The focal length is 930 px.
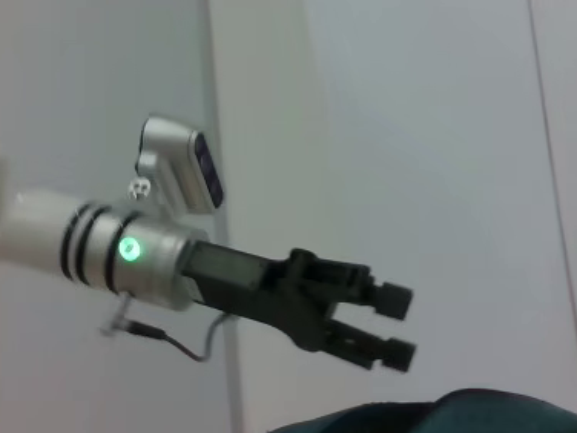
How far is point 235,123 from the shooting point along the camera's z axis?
147.7 cm

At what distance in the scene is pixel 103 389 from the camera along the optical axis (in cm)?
148.5

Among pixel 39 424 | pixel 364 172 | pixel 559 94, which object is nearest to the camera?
pixel 559 94

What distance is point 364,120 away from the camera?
3.383ft

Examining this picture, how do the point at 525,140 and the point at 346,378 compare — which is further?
the point at 346,378

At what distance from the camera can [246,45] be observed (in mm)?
1410

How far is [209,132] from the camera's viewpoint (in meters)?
1.57

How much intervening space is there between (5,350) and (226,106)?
519 millimetres

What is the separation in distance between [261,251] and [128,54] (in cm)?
44.1

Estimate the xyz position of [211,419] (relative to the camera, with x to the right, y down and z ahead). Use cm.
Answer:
(-12.5, 32.8, 151.6)

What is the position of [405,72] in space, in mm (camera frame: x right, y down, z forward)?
(119, -146, 937)

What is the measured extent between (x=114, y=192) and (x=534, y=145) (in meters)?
0.91

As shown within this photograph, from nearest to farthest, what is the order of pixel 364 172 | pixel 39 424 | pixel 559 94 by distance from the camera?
pixel 559 94 < pixel 364 172 < pixel 39 424

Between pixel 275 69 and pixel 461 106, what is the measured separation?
48.7cm

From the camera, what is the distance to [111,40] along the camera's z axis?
1.56 meters

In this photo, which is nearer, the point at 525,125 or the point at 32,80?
the point at 525,125

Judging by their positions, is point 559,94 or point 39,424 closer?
point 559,94

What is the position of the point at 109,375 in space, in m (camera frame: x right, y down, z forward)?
(-0.284, 0.253, 1.491)

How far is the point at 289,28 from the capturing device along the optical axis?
1.23 metres

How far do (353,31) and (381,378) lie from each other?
38.8 cm

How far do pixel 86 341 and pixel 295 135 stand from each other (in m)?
0.52

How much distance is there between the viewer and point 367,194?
40.62 inches

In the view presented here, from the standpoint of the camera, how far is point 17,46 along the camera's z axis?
1.52m
